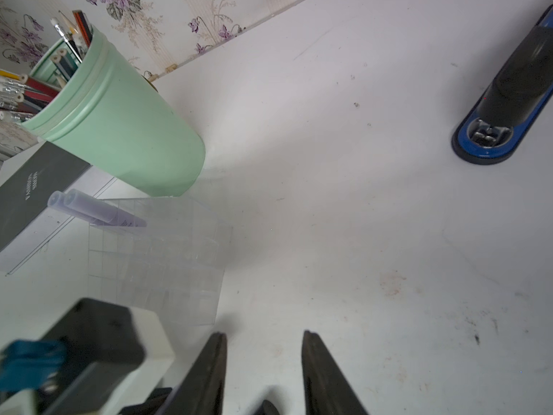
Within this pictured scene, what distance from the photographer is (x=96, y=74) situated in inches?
7.43

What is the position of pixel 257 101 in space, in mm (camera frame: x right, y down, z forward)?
(-26, -131, 322)

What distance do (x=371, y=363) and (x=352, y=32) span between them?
0.334m

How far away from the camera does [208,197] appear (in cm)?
29.2

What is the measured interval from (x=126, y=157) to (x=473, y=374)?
32.5cm

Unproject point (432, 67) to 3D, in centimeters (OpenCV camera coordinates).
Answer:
(15.5, -13.0, 25.3)

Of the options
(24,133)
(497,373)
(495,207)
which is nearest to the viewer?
(497,373)

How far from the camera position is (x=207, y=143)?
12.87 inches

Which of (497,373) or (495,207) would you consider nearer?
(497,373)

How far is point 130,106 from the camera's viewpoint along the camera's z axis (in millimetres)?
218

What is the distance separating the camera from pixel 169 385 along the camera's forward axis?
22.7 centimetres

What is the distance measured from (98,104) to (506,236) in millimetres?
332

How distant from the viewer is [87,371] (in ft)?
0.279

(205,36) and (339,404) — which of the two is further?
(205,36)

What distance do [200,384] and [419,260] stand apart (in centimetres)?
18.7

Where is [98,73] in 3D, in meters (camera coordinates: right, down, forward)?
(-0.148, -0.104, 0.191)

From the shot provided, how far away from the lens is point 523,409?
0.506 feet

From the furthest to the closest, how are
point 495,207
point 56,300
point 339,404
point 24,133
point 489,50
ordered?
point 24,133
point 56,300
point 489,50
point 495,207
point 339,404

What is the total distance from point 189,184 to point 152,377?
23.2cm

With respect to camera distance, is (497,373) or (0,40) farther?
(0,40)

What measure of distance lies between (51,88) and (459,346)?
0.405m

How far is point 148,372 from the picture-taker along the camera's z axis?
0.103 meters

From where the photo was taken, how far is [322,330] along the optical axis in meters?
0.202
